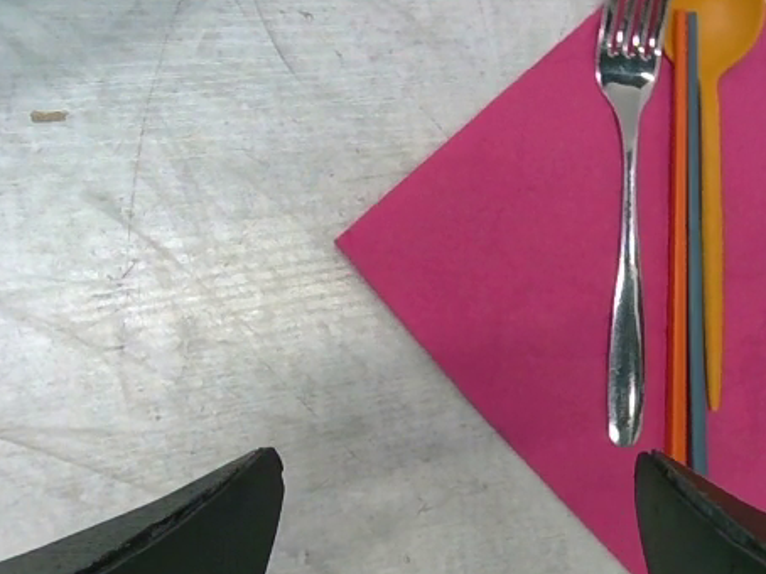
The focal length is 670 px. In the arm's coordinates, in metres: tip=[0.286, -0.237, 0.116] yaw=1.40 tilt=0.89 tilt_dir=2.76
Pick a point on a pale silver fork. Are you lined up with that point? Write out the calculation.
Pale silver fork: at (633, 16)
Going straight down, the gripper lands at: (403, 426)
Offset right in the picture ≈ 0.085 m
Offset up in the picture ≈ 0.158 m
Picture right, in the arm's axes = (cos(yaw), sin(yaw)) = (cos(1.40), sin(1.40)) = (0.170, 0.985)
Picture up, in the arm's axes = (-sin(yaw), cos(yaw)) = (-0.985, 0.170)
Move = offset right × picture right + offset up × picture up = 0.085 × (0.170, 0.985) + 0.158 × (-0.985, 0.170) = (-0.141, 0.111) m
Goal = tip + move = (0.286, -0.237) + (-0.141, 0.111) = (0.145, -0.126) m
Distance to move = √((-0.141)² + 0.111²) = 0.179 m
Lined up (within 0.02 m)? 0.179 ≥ 0.02, so no
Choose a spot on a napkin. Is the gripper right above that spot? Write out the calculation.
Napkin: at (488, 252)
Going straight down, the gripper lands at: (403, 426)
Offset right in the picture ≈ 0.031 m
Offset up in the picture ≈ 0.065 m
Picture right, in the arm's axes = (cos(yaw), sin(yaw)) = (cos(1.40), sin(1.40)) = (0.170, 0.985)
Picture up, in the arm's axes = (-sin(yaw), cos(yaw)) = (-0.985, 0.170)
Move = offset right × picture right + offset up × picture up = 0.031 × (0.170, 0.985) + 0.065 × (-0.985, 0.170) = (-0.059, 0.042) m
Goal = tip + move = (0.286, -0.237) + (-0.059, 0.042) = (0.227, -0.195) m
Distance to move = √((-0.059)² + 0.042²) = 0.072 m
Lined up (within 0.02 m)? 0.072 ≥ 0.02, so no
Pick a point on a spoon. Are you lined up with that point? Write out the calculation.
Spoon: at (728, 4)
Going straight down, the gripper lands at: (403, 426)
Offset right in the picture ≈ 0.124 m
Offset up in the picture ≈ 0.167 m
Picture right, in the arm's axes = (cos(yaw), sin(yaw)) = (cos(1.40), sin(1.40)) = (0.170, 0.985)
Picture up, in the arm's axes = (-sin(yaw), cos(yaw)) = (-0.985, 0.170)
Move = offset right × picture right + offset up × picture up = 0.124 × (0.170, 0.985) + 0.167 × (-0.985, 0.170) = (-0.143, 0.151) m
Goal = tip + move = (0.286, -0.237) + (-0.143, 0.151) = (0.143, -0.086) m
Distance to move = √((-0.143)² + 0.151²) = 0.208 m
Lined up (within 0.02 m)? 0.208 ≥ 0.02, so no
